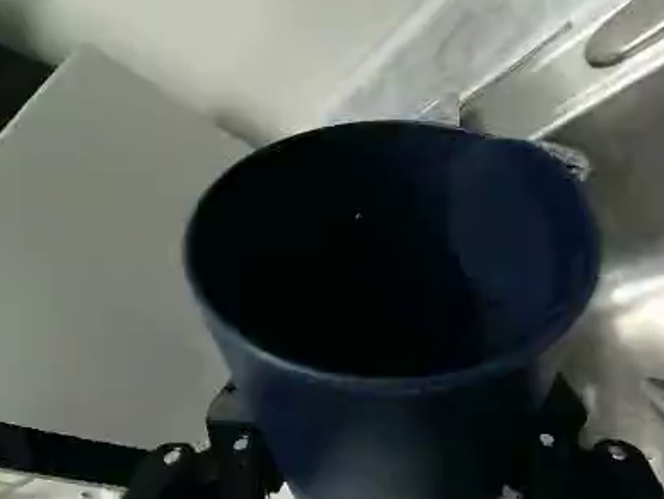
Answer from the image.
<question>What's the range from the camera to point 241,101, in centimeters?</question>
<answer>It's 55.8cm away.</answer>
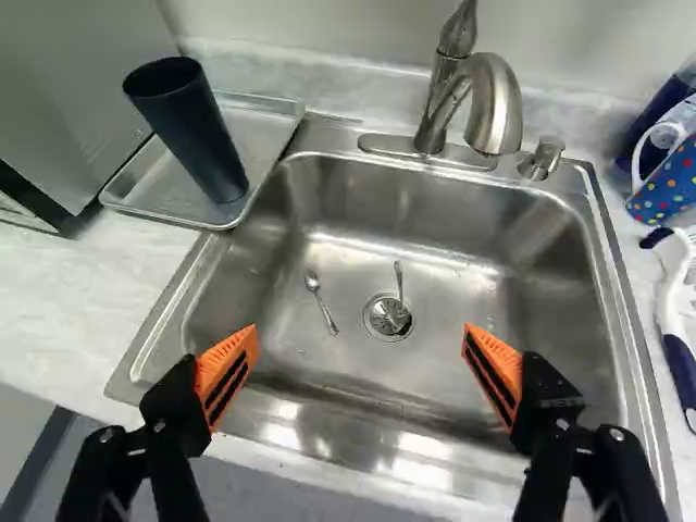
<question>What's the range from the camera to point 568,39, in centimeters?</question>
<answer>It's 38.3cm away.</answer>
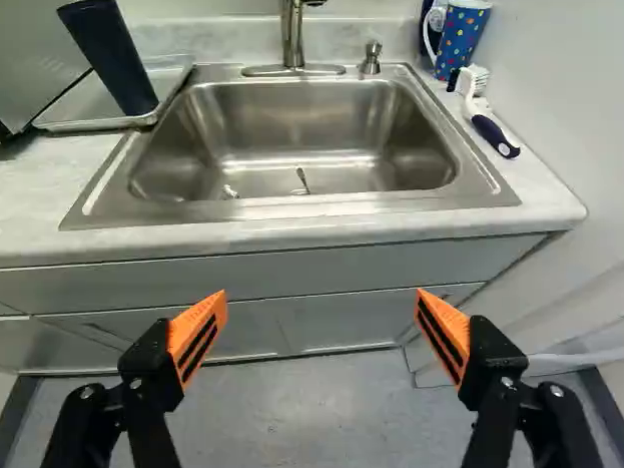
<question>What's the range from the camera to point 253,354, in centimeters?</question>
<answer>It's 88.0cm away.</answer>
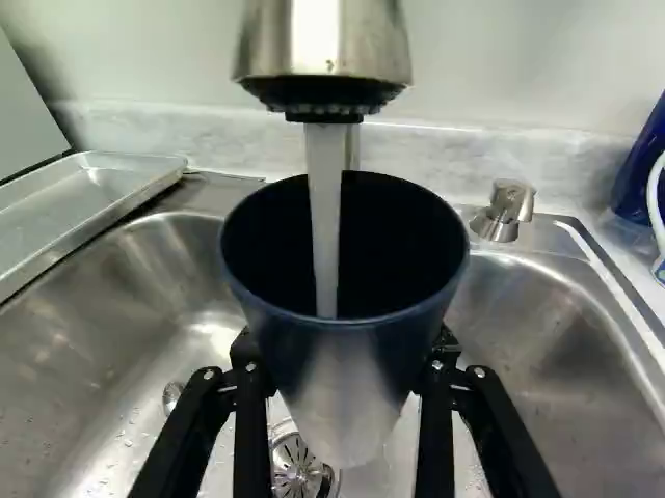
<question>What's the range from the camera to point 56,226, in centimeters?</question>
<answer>It's 34.6cm away.</answer>
